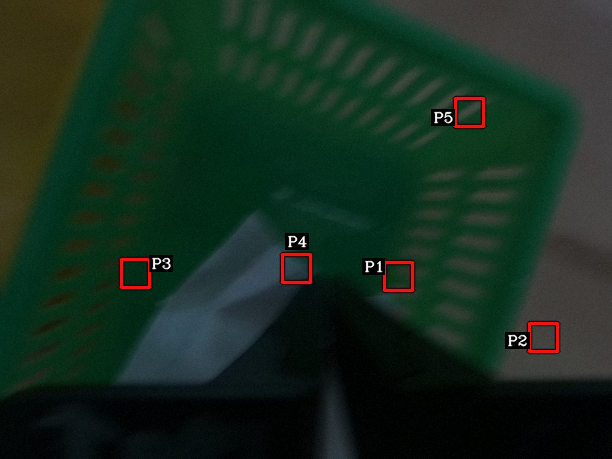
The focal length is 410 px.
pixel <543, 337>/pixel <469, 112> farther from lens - Pixel <543, 337>.
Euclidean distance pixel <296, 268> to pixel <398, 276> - 2.2 inches.
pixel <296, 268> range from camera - 4.4 inches.
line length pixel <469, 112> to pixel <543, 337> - 4.2 inches.
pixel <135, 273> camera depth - 5.6 inches.
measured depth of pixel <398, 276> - 6.0 inches.
